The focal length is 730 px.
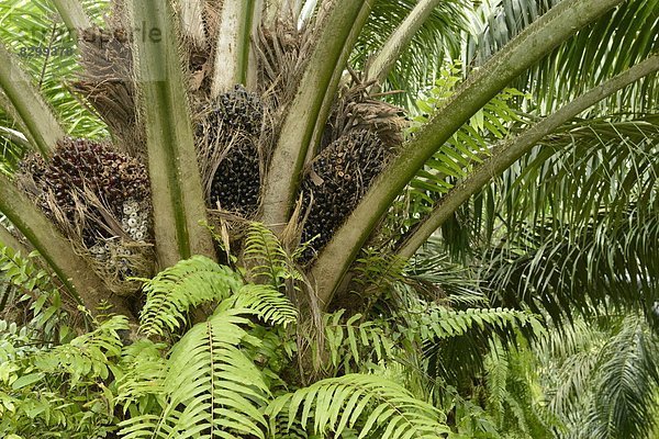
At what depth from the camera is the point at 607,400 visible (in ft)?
23.1

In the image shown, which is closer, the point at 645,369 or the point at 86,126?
the point at 86,126

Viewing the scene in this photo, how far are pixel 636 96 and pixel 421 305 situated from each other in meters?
1.53

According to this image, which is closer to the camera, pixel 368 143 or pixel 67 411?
pixel 67 411

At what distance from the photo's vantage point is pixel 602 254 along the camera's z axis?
12.5 ft

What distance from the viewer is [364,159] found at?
2164 mm

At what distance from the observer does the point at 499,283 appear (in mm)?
4062

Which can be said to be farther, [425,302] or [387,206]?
[425,302]

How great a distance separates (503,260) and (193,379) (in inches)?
121

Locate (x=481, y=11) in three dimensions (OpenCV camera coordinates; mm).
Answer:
(790, -1082, 3809)

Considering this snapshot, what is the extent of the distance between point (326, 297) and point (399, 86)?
6.92ft

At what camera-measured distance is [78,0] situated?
8.52ft

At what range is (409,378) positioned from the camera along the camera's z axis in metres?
2.44

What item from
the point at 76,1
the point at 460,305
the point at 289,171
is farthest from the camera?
the point at 460,305

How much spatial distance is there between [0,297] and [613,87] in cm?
233

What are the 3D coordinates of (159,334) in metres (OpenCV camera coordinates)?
(-0.40, 0.27, 1.75)

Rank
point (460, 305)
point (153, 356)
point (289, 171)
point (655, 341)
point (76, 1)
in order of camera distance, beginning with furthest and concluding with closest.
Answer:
point (655, 341), point (460, 305), point (76, 1), point (289, 171), point (153, 356)

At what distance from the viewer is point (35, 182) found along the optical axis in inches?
81.1

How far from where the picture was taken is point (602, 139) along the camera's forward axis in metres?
2.58

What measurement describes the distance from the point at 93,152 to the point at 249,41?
0.67 metres

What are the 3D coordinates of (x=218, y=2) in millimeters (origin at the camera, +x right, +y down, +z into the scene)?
(-411, -800, 2703)

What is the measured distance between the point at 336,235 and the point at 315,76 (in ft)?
1.44

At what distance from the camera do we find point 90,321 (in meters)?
2.02
